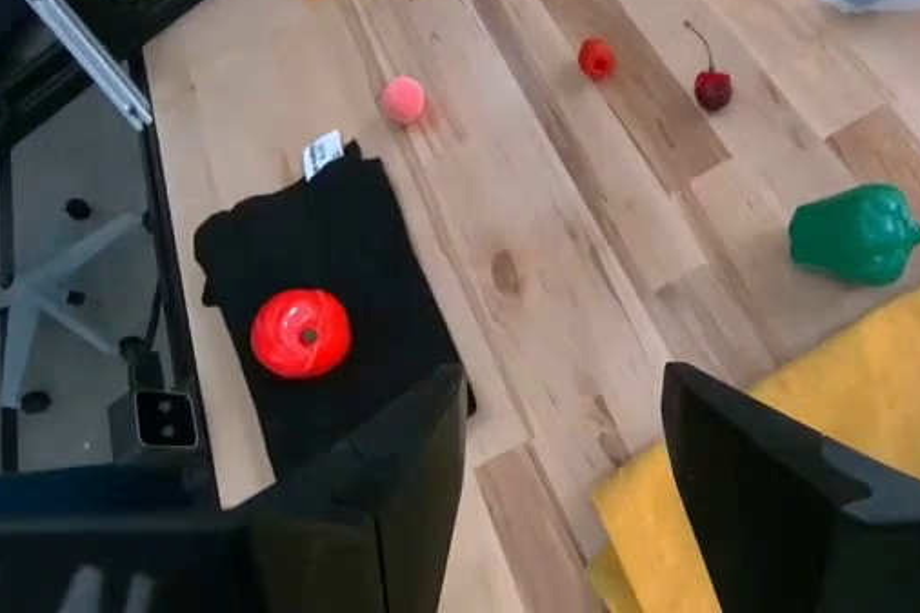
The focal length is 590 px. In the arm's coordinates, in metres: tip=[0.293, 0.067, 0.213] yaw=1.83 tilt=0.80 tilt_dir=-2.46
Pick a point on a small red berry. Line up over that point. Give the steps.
Small red berry: at (597, 59)
Going straight down, the gripper lands at: (708, 464)
Gap right in the image ≈ -0.042 m
Gap up in the image ≈ 0.253 m
Image right, in the arm's axes = (cos(yaw), sin(yaw)) = (cos(1.83), sin(1.83)) = (-0.256, 0.967)
Image up, in the arm's axes = (-sin(yaw), cos(yaw)) = (-0.967, -0.256)
Move = gap right · image right + gap up · image up = -0.042 · (-0.256, 0.967) + 0.253 · (-0.967, -0.256) = (-0.234, -0.105) m
New position = tip + move = (0.293, 0.067) + (-0.234, -0.105) = (0.059, -0.038) m
Length of the move = √((-0.234)² + (-0.105)²) = 0.256 m
Already lined up (within 0.02 m)? 0.256 ≥ 0.02, so no
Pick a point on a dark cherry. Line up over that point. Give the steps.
Dark cherry: at (711, 88)
Going straight down, the gripper lands at: (708, 464)
Gap right in the image ≈ 0.025 m
Gap up in the image ≈ 0.213 m
Image right, in the arm's axes = (cos(yaw), sin(yaw)) = (cos(1.83), sin(1.83)) = (-0.256, 0.967)
Image up, in the arm's axes = (-sin(yaw), cos(yaw)) = (-0.967, -0.256)
Move = gap right · image right + gap up · image up = 0.025 · (-0.256, 0.967) + 0.213 · (-0.967, -0.256) = (-0.212, -0.030) m
New position = tip + move = (0.293, 0.067) + (-0.212, -0.030) = (0.081, 0.037) m
Length of the move = √((-0.212)² + (-0.030)²) = 0.214 m
Already lined up (within 0.02 m)? 0.214 ≥ 0.02, so no
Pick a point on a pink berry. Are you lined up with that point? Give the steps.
Pink berry: at (400, 99)
Going straight down, the gripper lands at: (708, 464)
Gap right in the image ≈ -0.183 m
Gap up in the image ≈ 0.253 m
Image right, in the arm's axes = (cos(yaw), sin(yaw)) = (cos(1.83), sin(1.83)) = (-0.256, 0.967)
Image up, in the arm's axes = (-sin(yaw), cos(yaw)) = (-0.967, -0.256)
Move = gap right · image right + gap up · image up = -0.183 · (-0.256, 0.967) + 0.253 · (-0.967, -0.256) = (-0.198, -0.242) m
New position = tip + move = (0.293, 0.067) + (-0.198, -0.242) = (0.095, -0.175) m
Length of the move = √((-0.198)² + (-0.242)²) = 0.313 m
Lined up (within 0.02 m)? 0.313 ≥ 0.02, so no
